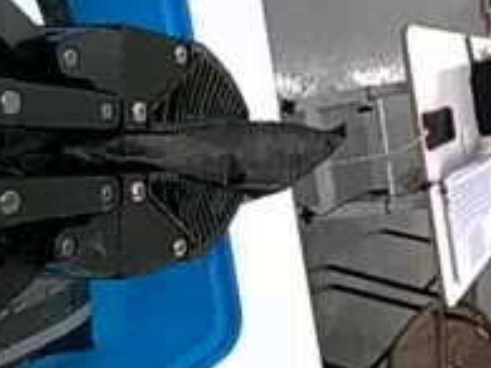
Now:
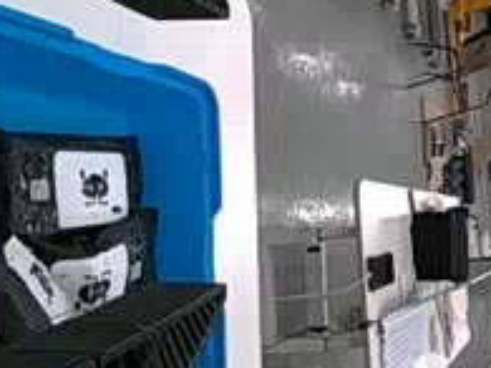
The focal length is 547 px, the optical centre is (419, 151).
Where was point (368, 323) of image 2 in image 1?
[429, 184]
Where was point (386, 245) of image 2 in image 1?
[444, 99]
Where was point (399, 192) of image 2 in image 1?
[455, 40]
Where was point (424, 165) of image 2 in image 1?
[482, 16]
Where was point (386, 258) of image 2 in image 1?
[445, 113]
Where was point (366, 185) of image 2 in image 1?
[416, 32]
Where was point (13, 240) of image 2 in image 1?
out of view
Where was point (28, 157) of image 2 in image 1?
out of view
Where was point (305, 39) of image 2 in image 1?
out of view
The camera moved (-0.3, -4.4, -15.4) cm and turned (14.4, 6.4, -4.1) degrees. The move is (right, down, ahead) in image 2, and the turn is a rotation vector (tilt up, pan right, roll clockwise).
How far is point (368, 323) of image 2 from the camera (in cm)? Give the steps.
Same point in image 1: (429, 184)
Lens distortion: small
With the camera's turn undone = (429, 184) rotated by (-14.4, -6.4, 4.1) degrees = (359, 326)
Disparity in x = 359 − 368 = -9 px, too small to triangulate
Depth by eye ≈ 119.4 cm
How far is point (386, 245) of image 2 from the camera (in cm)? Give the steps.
Same point in image 1: (444, 99)
Lens distortion: small
With the camera's turn undone = (444, 99) rotated by (-14.4, -6.4, 4.1) degrees = (381, 237)
Disparity in y = 237 − 245 = -8 px, too small to triangulate
Depth by eye ≈ 137.9 cm
